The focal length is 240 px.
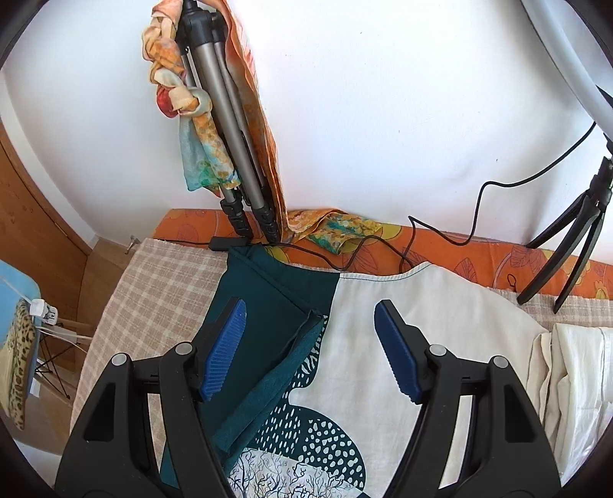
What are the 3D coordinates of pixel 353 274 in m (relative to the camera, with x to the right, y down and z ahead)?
(0.056, 0.038, 0.279)

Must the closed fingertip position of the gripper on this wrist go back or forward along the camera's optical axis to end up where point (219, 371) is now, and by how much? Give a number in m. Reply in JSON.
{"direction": "back", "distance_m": 0.058}

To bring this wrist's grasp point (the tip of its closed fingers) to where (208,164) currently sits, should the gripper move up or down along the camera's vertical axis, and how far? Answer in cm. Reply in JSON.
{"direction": "up", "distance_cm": 12.2}

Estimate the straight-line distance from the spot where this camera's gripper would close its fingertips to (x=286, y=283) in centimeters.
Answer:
15.5

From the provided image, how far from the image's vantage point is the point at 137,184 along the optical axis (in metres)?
0.402

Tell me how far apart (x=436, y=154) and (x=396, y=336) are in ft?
0.726

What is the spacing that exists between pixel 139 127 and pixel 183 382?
0.375 m

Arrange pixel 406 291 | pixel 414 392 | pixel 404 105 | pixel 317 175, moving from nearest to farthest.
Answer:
1. pixel 414 392
2. pixel 404 105
3. pixel 406 291
4. pixel 317 175

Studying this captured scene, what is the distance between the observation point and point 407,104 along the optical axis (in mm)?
193

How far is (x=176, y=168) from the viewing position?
33.5 cm

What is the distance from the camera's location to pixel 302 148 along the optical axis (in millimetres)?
269

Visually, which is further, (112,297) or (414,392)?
(112,297)

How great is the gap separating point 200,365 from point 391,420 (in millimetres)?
195

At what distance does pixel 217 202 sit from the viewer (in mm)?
389

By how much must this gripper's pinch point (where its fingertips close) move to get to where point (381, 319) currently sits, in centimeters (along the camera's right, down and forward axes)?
(3.4, 0.0, -2.5)

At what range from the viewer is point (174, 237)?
15.86 inches

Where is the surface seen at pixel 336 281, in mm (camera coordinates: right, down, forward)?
(35, 46, 278)

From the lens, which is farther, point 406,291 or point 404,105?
point 406,291

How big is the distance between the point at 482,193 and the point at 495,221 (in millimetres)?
57

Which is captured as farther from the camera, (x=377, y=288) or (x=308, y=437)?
(x=377, y=288)

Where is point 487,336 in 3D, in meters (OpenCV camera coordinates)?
(0.195, 0.101, 0.186)

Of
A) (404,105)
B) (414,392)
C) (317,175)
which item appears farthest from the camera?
(317,175)

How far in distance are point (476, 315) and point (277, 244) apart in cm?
27.7

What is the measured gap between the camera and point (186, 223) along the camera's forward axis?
41.7cm

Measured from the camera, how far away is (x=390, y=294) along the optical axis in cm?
25.3

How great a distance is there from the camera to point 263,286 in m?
0.279

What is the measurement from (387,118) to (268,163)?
13.9cm
